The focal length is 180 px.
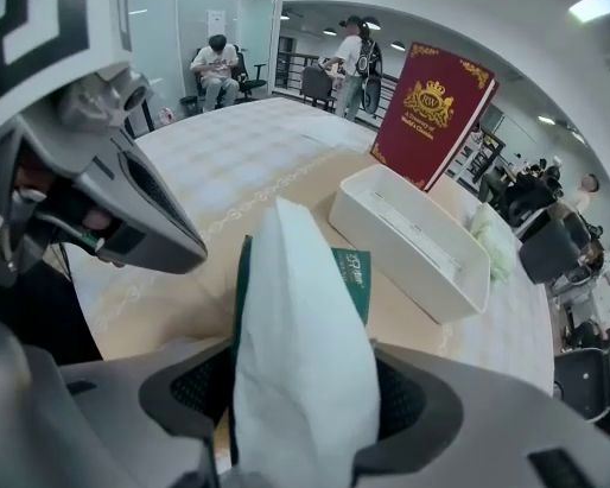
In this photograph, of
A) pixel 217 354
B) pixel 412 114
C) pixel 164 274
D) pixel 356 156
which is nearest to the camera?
pixel 217 354

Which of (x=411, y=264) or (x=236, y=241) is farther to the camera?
(x=236, y=241)

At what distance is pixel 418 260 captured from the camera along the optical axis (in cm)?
17.1

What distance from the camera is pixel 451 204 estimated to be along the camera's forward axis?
36.6cm

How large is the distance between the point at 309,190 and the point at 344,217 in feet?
0.305

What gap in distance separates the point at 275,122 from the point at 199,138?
20.6 centimetres

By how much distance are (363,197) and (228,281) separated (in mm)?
227

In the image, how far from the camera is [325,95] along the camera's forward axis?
205.2 cm

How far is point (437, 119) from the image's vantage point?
24.8cm

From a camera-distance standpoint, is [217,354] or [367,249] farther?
[367,249]

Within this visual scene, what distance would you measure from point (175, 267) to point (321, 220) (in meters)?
0.187

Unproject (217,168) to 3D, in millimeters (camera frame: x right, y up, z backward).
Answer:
(-149, 133, -278)

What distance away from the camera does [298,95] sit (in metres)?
3.314

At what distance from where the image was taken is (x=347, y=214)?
211mm

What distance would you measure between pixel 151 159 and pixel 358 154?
45.2cm

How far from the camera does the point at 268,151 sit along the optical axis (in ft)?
1.095

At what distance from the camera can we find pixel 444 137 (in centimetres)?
25.2

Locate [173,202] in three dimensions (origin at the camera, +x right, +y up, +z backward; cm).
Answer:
(-9.3, 3.1, -10.8)

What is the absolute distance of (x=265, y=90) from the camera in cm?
340.9

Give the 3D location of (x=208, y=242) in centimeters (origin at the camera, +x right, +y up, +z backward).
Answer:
(-11.3, 0.2, -19.3)

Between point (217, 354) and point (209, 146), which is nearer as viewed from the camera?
point (217, 354)

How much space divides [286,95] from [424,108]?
4.466 meters

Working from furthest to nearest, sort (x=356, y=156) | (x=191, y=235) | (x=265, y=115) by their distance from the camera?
(x=265, y=115), (x=356, y=156), (x=191, y=235)
